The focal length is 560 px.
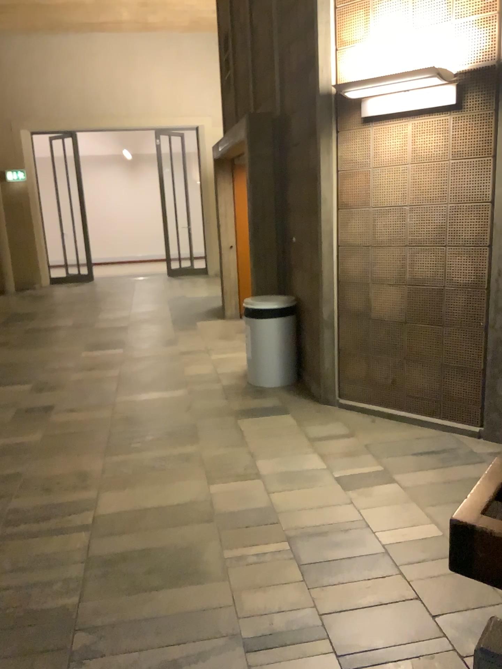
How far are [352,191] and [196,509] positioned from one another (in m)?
2.28

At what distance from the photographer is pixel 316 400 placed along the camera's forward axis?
14.4ft

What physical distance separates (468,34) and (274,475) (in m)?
2.71

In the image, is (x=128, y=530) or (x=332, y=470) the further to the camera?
(x=332, y=470)

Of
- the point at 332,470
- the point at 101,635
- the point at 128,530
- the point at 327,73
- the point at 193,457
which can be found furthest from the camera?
the point at 327,73

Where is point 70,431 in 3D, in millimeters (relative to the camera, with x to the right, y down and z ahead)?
(-1254, 728, 3924)

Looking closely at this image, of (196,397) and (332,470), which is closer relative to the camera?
(332,470)

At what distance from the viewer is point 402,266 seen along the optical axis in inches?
144

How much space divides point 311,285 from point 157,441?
1.73m

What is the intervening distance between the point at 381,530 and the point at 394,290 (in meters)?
1.67

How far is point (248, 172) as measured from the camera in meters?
4.99

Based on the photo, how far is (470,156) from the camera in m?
3.25

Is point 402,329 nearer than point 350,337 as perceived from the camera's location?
Yes

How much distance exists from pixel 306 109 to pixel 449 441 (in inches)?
103

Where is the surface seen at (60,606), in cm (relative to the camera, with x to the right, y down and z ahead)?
(-75, 110, 221)

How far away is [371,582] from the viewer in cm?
226

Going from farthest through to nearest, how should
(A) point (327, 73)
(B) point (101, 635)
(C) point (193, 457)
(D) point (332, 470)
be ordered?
1. (A) point (327, 73)
2. (C) point (193, 457)
3. (D) point (332, 470)
4. (B) point (101, 635)

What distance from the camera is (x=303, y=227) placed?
4.59m

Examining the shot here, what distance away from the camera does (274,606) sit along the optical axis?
2162mm

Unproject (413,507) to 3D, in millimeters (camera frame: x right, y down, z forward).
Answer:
(812, 895, 2791)

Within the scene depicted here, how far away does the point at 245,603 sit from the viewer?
7.16 feet

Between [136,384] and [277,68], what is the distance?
289 cm

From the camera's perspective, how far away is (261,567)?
2.39 metres
